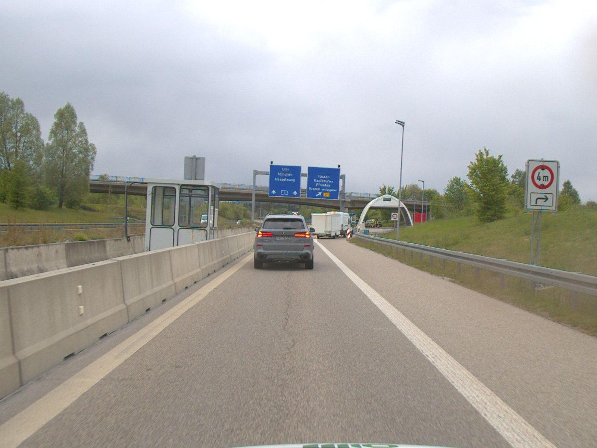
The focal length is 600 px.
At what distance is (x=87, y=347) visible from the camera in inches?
284

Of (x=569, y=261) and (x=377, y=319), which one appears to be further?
(x=569, y=261)

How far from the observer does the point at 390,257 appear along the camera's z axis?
27.2 meters

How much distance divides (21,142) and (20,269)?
73.0m

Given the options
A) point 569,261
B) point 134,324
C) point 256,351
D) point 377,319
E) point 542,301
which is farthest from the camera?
point 569,261

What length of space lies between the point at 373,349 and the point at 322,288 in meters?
6.95

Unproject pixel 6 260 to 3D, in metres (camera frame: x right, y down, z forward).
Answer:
(-6.45, 0.77, 13.54)

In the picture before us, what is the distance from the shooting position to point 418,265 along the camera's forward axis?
73.4ft

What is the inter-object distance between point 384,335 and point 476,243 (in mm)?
25431

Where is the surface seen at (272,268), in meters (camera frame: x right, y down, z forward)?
(-0.86, 1.41, 19.95)

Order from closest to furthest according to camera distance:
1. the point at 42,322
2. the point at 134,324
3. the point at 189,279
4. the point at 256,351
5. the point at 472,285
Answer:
the point at 42,322, the point at 256,351, the point at 134,324, the point at 189,279, the point at 472,285

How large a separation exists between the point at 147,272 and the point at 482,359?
5957mm

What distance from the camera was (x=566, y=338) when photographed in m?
8.12

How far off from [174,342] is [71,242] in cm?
1184

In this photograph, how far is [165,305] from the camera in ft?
36.4

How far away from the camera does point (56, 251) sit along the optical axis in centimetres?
1630

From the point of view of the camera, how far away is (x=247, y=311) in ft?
34.6

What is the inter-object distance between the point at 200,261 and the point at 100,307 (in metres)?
8.23

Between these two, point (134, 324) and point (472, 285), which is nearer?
point (134, 324)

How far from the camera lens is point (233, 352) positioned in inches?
279

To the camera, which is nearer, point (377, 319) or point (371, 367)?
point (371, 367)

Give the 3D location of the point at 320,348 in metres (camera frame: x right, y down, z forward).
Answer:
(0.28, 1.46, 7.40)

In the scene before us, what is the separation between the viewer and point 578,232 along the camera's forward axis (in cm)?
2547
